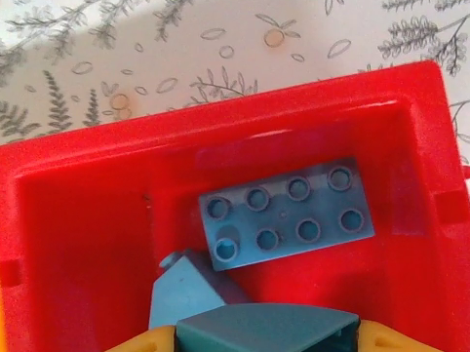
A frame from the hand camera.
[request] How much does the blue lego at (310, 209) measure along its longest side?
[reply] 6.2 cm
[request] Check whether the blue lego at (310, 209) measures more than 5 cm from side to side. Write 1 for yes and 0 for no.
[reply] 0
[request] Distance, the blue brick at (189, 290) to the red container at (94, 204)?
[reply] 4.5 cm
